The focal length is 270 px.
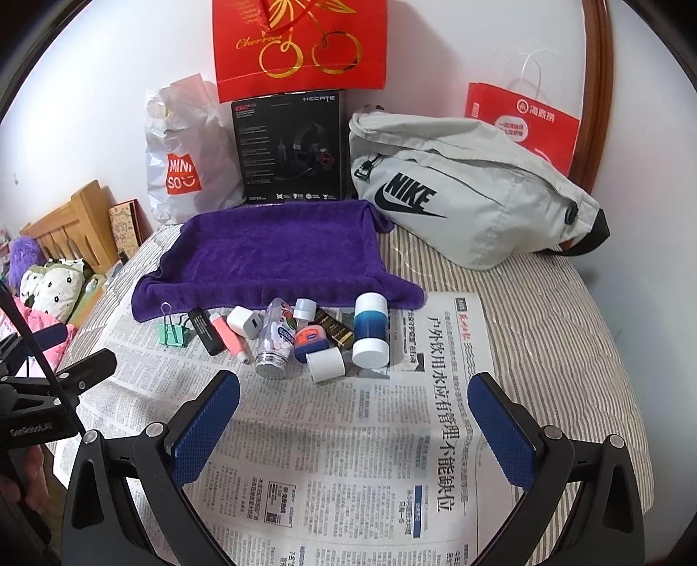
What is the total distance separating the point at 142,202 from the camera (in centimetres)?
63.3

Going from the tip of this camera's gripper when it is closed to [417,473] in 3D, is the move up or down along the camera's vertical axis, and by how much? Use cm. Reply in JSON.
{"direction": "down", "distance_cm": 11.1}

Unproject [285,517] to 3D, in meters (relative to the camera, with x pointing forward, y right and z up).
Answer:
(0.155, -0.056, -0.178)

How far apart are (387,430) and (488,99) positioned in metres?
0.508

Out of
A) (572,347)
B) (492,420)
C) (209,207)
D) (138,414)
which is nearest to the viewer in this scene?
(492,420)

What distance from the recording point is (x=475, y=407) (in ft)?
0.318

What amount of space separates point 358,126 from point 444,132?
0.462ft

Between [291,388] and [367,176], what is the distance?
371 millimetres

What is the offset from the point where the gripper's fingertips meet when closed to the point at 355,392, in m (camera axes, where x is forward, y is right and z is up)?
(0.117, 0.000, -0.056)

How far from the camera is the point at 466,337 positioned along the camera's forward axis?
283 mm

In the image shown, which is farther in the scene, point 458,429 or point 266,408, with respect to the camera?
point 266,408

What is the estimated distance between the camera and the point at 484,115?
1.132ft

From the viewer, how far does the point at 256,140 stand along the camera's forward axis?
428mm

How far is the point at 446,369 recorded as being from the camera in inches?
10.21

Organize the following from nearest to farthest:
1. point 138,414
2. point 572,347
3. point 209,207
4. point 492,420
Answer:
point 492,420, point 138,414, point 572,347, point 209,207

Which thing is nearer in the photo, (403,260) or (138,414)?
(138,414)

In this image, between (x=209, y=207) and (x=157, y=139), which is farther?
(x=209, y=207)

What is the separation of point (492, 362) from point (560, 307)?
18.3 cm

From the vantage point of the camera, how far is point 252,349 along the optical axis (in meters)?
0.280

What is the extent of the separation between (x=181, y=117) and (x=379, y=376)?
51.3 cm

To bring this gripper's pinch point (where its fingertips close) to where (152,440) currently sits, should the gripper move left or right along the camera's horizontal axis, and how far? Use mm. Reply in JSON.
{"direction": "left", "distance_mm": 62}

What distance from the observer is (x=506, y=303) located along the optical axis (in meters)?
0.328

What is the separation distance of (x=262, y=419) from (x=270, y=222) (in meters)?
0.347

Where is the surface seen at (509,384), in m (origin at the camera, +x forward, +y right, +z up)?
(0.242, 0.167, -0.095)

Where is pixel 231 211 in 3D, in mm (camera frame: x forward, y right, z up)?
(442, -229, 158)

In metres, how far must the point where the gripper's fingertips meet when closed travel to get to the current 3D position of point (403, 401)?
0.133

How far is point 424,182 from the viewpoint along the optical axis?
0.362 m
